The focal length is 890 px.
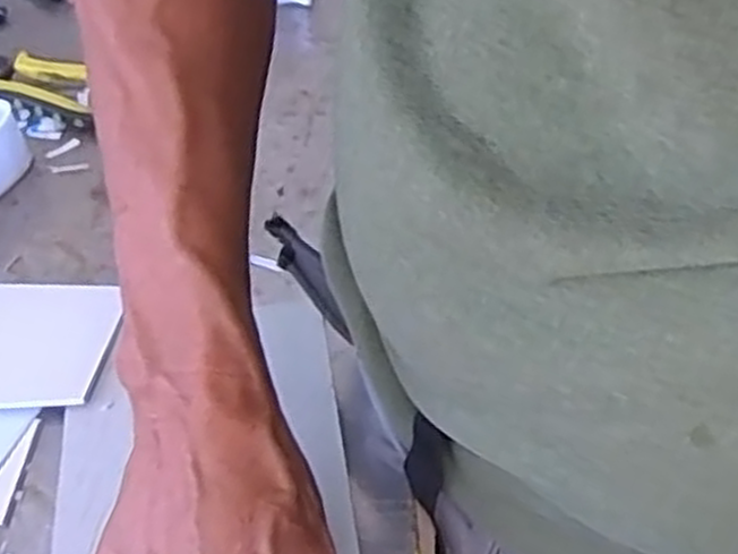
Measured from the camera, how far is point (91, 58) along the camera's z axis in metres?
0.334

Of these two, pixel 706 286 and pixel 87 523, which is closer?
pixel 706 286

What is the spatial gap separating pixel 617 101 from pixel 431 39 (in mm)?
57

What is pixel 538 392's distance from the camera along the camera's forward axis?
0.248 m

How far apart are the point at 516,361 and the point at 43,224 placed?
409 millimetres

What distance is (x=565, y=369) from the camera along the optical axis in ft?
0.784

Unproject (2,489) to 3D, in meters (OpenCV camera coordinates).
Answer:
(-0.177, 0.103, 0.416)

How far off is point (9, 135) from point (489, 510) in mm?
413

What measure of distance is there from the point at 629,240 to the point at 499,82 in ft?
0.183

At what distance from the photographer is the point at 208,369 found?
305mm

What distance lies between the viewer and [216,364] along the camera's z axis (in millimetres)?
306

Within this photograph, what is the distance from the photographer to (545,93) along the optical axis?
0.228 meters

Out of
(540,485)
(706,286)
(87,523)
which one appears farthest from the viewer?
(87,523)

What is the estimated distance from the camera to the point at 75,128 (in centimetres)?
63.2

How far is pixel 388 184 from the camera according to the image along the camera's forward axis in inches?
10.25

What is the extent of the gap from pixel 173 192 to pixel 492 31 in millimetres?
132

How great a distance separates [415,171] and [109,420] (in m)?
0.265

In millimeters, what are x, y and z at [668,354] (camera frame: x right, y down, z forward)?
(74, 19, 221)

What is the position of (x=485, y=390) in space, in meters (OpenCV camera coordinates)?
(0.035, 0.035, 0.269)

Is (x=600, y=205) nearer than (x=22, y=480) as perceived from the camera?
Yes

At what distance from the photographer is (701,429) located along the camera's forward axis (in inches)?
9.01

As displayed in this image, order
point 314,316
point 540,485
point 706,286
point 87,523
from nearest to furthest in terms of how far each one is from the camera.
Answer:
1. point 706,286
2. point 540,485
3. point 87,523
4. point 314,316

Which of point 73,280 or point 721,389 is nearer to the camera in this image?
point 721,389
